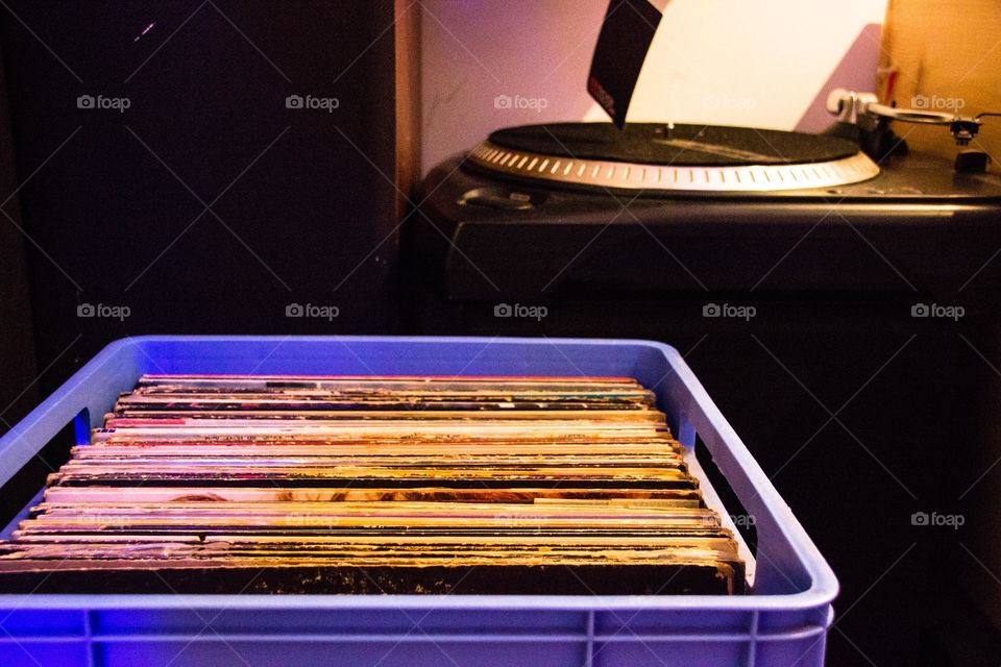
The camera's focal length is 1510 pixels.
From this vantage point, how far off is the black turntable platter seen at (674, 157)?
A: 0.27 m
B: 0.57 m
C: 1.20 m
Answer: C
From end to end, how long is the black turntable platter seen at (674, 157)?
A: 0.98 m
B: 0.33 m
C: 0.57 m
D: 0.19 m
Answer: B
